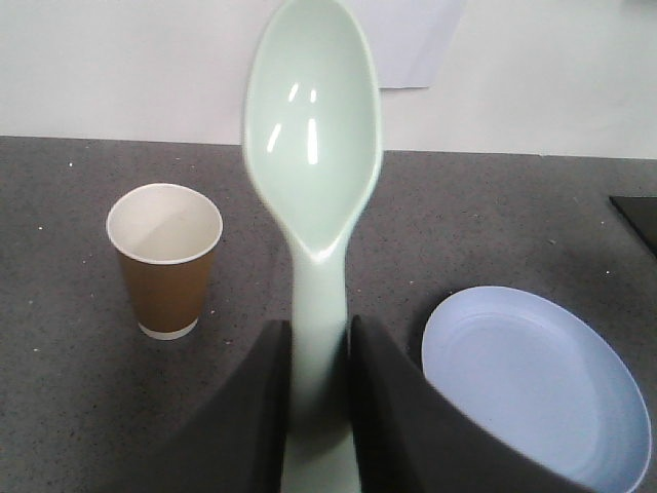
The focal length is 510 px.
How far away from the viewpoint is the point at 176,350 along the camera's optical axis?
0.47 metres

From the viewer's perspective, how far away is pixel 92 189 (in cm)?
59.7

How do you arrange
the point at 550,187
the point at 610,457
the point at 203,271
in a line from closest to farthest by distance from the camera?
the point at 203,271 < the point at 610,457 < the point at 550,187

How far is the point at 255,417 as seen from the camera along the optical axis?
0.08 meters

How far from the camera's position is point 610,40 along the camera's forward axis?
2.295 ft

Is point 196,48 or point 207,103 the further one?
point 207,103

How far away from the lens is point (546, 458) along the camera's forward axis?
1.509 ft

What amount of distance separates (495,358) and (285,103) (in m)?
0.46

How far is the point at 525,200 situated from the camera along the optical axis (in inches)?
29.16

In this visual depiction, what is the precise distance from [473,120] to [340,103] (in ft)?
2.18

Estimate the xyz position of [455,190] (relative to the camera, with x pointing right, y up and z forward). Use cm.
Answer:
(19.2, 4.9, 72.7)

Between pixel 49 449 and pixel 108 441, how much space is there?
0.140 ft

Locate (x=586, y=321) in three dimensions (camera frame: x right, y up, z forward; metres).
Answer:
(0.309, -0.113, 0.595)

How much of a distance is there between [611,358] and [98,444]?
0.49 meters

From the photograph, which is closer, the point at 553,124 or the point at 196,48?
the point at 196,48

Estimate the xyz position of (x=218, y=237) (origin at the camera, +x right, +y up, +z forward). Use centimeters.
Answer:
(-8.3, -1.0, 40.6)

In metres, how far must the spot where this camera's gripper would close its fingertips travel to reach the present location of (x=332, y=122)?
0.06

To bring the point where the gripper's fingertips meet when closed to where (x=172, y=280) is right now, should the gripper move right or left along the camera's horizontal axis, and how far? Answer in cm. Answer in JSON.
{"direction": "left", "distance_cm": 11.8}

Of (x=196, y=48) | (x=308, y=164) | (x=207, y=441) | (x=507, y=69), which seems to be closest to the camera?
(x=207, y=441)

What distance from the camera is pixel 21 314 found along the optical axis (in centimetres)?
46.9

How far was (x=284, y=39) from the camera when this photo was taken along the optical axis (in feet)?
0.48

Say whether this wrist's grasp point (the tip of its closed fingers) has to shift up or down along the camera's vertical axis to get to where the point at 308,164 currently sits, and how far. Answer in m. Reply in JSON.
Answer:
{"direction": "up", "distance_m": 0.046}

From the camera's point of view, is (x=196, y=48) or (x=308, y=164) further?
(x=196, y=48)

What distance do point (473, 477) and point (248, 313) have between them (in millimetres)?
468

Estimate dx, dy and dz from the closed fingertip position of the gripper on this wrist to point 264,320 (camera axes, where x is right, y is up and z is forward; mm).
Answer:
(-58, -68, 392)

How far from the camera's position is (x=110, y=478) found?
38.8cm

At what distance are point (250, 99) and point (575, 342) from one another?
0.52m
